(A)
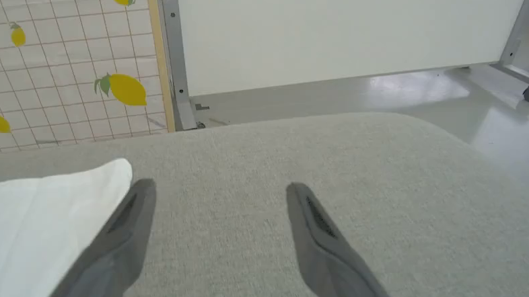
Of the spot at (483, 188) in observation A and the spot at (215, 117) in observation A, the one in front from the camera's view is the spot at (483, 188) in observation A.
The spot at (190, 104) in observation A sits 98.3 centimetres from the camera.
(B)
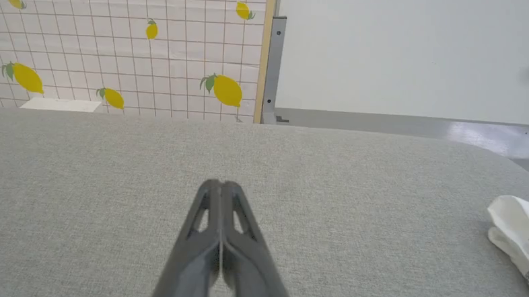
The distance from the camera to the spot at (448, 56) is 108.1 centimetres.
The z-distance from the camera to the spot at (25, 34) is 81.8 centimetres.
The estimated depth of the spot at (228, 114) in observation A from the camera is 108.9 centimetres.
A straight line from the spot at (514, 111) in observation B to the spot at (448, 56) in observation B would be 31.8 centimetres long.
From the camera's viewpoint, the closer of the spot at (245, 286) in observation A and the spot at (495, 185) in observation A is the spot at (245, 286) in observation A.
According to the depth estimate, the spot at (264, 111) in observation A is 111.2 centimetres from the camera.
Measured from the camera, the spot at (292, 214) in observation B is 28.9 centimetres away.
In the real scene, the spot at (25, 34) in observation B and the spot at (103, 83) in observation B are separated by 24.3 centimetres, point to point.
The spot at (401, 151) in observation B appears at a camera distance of 42.6 centimetres.
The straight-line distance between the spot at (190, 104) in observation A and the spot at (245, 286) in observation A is 84.5 centimetres.
